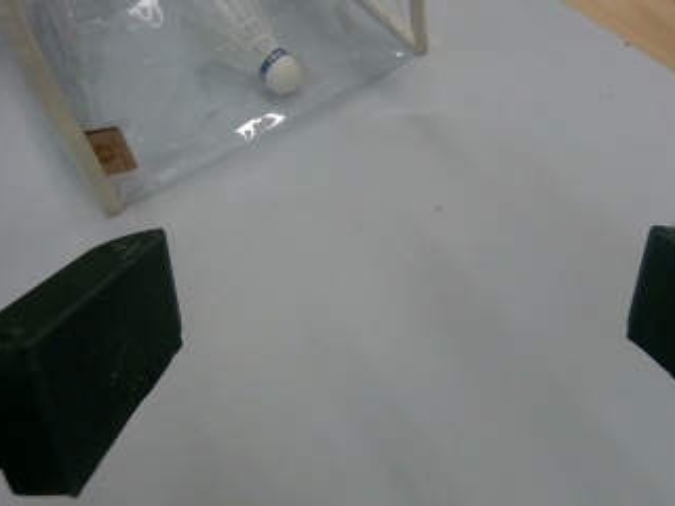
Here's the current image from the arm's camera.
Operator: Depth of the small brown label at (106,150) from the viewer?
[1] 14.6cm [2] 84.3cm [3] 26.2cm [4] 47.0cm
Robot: [3]
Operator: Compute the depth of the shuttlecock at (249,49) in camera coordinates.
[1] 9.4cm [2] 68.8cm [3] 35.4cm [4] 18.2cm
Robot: [3]
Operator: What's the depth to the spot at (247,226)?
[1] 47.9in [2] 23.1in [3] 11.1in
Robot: [3]
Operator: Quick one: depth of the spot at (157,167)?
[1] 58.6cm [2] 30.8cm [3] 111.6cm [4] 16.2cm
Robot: [2]
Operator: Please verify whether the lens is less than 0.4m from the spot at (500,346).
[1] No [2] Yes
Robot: [2]
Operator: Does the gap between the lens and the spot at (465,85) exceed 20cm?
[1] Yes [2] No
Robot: [1]
